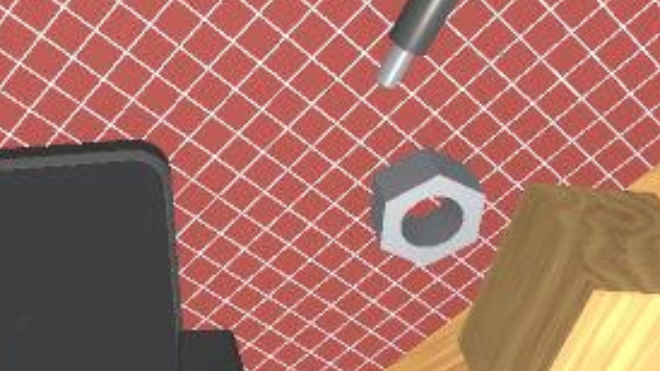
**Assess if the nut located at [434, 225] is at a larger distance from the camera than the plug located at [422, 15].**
yep

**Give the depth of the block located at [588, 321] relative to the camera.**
~222 mm

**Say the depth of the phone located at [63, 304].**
~238 mm

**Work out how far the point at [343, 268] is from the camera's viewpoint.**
~260 mm

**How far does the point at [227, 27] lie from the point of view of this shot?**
~211 mm

